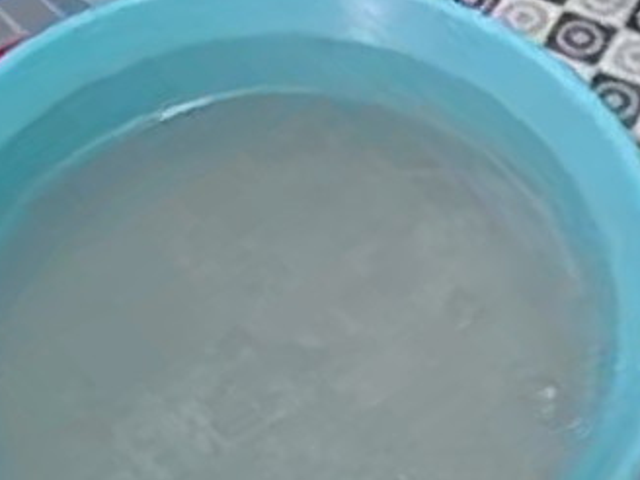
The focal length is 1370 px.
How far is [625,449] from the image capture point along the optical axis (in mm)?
543

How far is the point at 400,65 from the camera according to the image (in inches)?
26.86

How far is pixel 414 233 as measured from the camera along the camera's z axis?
66.5cm

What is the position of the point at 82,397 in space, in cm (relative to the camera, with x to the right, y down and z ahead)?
(-10.8, 7.1, 62.9)

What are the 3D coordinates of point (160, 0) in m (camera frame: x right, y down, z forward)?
(-0.080, -0.120, 0.679)

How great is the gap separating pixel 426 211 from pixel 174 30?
155 millimetres

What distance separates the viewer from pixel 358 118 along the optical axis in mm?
682

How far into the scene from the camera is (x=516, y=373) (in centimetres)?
60.1

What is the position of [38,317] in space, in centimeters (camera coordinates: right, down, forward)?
(-13.0, 3.5, 63.8)

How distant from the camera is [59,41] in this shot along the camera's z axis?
0.665 meters

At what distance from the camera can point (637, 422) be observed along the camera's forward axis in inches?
21.76

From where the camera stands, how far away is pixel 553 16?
2.761 ft

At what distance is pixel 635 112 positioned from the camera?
795mm
